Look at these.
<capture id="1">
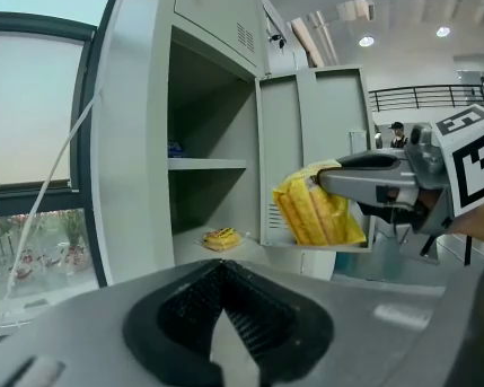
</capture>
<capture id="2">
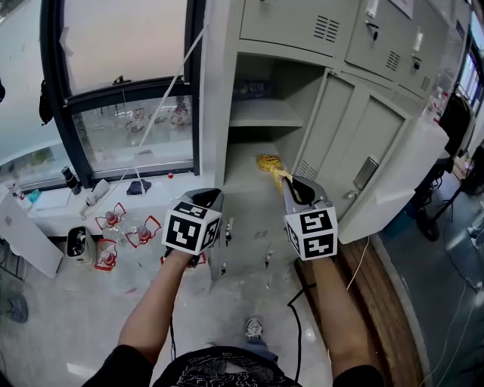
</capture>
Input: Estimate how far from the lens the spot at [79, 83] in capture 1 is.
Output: 47.4 centimeters
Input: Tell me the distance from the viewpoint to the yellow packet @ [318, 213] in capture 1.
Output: 21.5 centimeters
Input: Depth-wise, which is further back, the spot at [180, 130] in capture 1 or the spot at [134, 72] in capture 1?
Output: the spot at [180, 130] in capture 1
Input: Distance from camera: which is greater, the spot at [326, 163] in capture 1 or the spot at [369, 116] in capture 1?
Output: the spot at [369, 116] in capture 1
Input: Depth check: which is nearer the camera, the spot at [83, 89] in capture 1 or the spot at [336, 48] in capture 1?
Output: the spot at [83, 89] in capture 1
